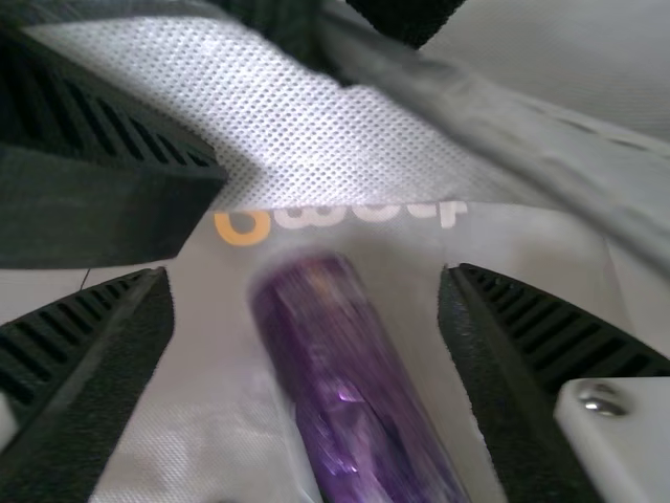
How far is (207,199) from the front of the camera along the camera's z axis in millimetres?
79

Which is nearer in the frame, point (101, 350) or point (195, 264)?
point (101, 350)

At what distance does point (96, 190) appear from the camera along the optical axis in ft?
0.203

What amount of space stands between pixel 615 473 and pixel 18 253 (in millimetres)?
88

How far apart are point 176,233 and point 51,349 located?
0.033m

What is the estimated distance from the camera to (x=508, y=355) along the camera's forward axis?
0.258ft

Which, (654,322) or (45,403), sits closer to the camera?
(45,403)

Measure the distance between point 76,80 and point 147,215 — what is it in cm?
2.5

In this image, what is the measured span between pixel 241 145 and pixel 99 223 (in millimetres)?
32

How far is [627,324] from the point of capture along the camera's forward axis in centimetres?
23.7

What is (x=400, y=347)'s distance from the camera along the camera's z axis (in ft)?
0.711

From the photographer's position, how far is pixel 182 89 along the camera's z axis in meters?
0.077

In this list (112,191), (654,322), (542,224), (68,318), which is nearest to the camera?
(112,191)

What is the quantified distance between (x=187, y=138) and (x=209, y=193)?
0.012 m

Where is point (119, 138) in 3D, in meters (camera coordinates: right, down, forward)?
(-0.035, -0.018, 0.066)

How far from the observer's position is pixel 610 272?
252 mm

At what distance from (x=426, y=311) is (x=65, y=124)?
0.195 m

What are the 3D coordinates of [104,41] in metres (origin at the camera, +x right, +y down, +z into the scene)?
(-0.040, -0.036, 0.070)

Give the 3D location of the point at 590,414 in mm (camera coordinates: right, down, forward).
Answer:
(38, 24, 61)

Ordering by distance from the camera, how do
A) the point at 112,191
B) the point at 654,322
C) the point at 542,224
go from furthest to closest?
the point at 542,224 → the point at 654,322 → the point at 112,191

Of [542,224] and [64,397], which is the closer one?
[64,397]

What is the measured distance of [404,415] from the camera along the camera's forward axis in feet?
0.560

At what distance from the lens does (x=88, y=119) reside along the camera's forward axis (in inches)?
2.54
